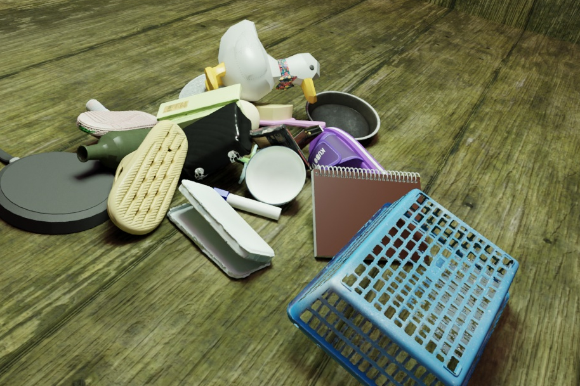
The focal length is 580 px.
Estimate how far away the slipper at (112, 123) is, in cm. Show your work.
Edge pixels: (76, 124), (157, 121)
Actual size parallel to the image plane ≈ 17.1 cm
Size in pixels = sqrt((157 - 76)^2 + (124 - 121)^2) = 81 px
Distance from the camera = focal length * actual size / size in pixels = 580 * 17.1 / 81 = 122.4 cm
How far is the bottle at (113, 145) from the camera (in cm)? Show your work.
Edge pixels: (81, 161), (152, 127)
Actual size parallel to the image plane ≈ 15.1 cm
Size in pixels = sqrt((152 - 81)^2 + (161 - 127)^2) = 79 px
Distance from the camera = focal length * actual size / size in pixels = 580 * 15.1 / 79 = 110.9 cm
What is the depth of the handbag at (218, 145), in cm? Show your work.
Edge pixels: (236, 102), (181, 178)
Actual size parallel to the image plane ≈ 18.7 cm
Size in pixels = sqrt((236 - 181)^2 + (178 - 102)^2) = 94 px
Distance from the camera = focal length * actual size / size in pixels = 580 * 18.7 / 94 = 115.4 cm
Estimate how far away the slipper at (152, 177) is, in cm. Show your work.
Edge pixels: (169, 120), (126, 232)
Actual size parallel to the image plane ≈ 21.9 cm
Size in pixels = sqrt((169 - 126)^2 + (232 - 120)^2) = 120 px
Distance from the camera = focal length * actual size / size in pixels = 580 * 21.9 / 120 = 105.8 cm
